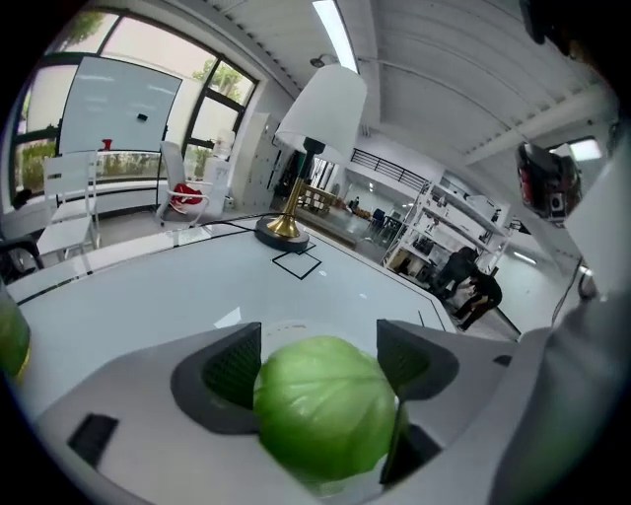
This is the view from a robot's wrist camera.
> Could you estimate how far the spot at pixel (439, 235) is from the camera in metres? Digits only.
2.26
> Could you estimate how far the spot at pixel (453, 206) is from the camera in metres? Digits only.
2.08
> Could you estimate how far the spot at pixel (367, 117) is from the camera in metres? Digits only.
2.33
